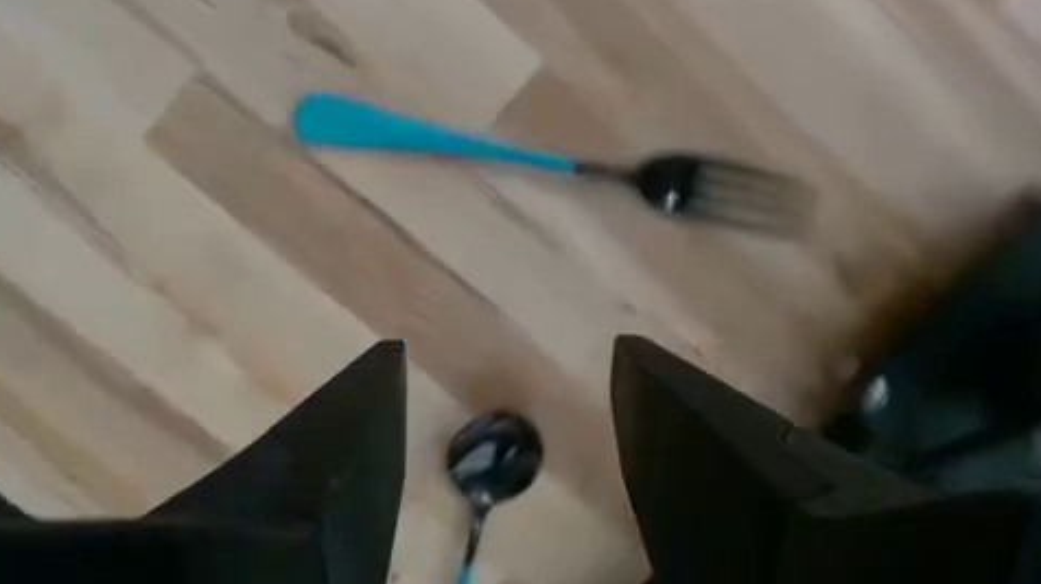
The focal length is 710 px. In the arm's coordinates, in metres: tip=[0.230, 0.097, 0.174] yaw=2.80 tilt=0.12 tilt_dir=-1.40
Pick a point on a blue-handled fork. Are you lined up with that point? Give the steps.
Blue-handled fork: at (536, 156)
Where the gripper would land: (496, 176)
Offset right in the image: about 0.016 m
Offset up in the image: about 0.009 m
Image right, in the arm's axes = (cos(yaw), sin(yaw)) = (cos(2.80), sin(2.80)) = (-0.942, 0.335)
Image up, in the arm's axes = (-sin(yaw), cos(yaw)) = (-0.335, -0.942)
Move = offset right * image right + offset up * image up = 0.016 * (-0.942, 0.335) + 0.009 * (-0.335, -0.942) = (-0.018, -0.003) m
New position = tip + move = (0.230, 0.097) + (-0.018, -0.003) = (0.212, 0.094) m
Distance to move = sqrt((-0.018)^2 + (-0.003)^2) = 0.018 m
Lined up (within 0.02 m)? 0.018 < 0.02, so yes
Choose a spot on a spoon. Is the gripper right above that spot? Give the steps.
Spoon: at (484, 458)
Where the gripper would land: (496, 176)
Offset right in the image: about -0.002 m
Offset up in the image: about -0.125 m
Image right, in the arm's axes = (cos(yaw), sin(yaw)) = (cos(2.80), sin(2.80)) = (-0.942, 0.335)
Image up, in the arm's axes = (-sin(yaw), cos(yaw)) = (-0.335, -0.942)
Move = offset right * image right + offset up * image up = -0.002 * (-0.942, 0.335) + (-0.125) * (-0.335, -0.942) = (0.044, 0.117) m
New position = tip + move = (0.230, 0.097) + (0.044, 0.117) = (0.274, 0.214) m
Distance to move = sqrt(0.044^2 + 0.117^2) = 0.125 m
Lined up (within 0.02 m)? 0.125 >= 0.02, so no
